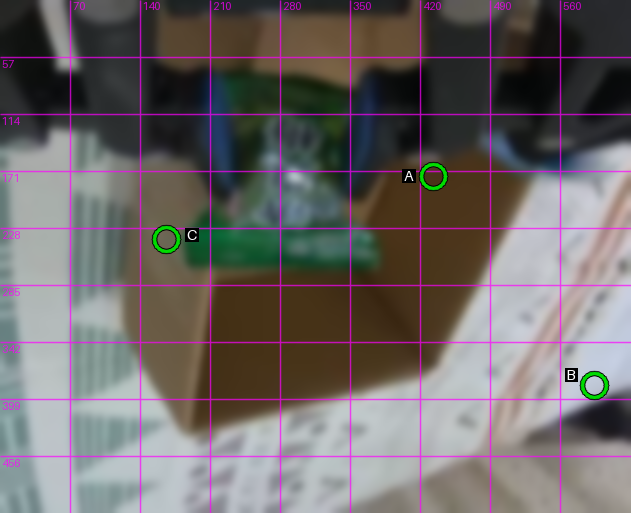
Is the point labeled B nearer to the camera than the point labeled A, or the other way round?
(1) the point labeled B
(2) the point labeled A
(2)
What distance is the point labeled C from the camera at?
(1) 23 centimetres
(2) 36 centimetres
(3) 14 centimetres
(1)
